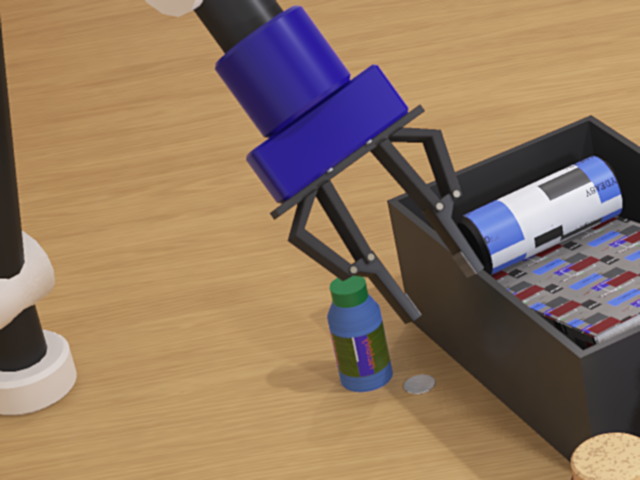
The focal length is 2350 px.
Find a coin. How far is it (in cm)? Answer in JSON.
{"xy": [419, 384], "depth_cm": 191.7}
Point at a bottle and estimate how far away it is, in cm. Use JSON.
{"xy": [358, 336], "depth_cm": 189.7}
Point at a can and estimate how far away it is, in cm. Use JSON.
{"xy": [543, 214], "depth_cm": 190.1}
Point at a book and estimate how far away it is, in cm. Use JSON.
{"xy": [583, 282], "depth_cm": 184.9}
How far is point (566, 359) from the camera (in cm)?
172.6
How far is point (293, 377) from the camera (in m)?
1.962
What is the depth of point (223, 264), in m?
2.138
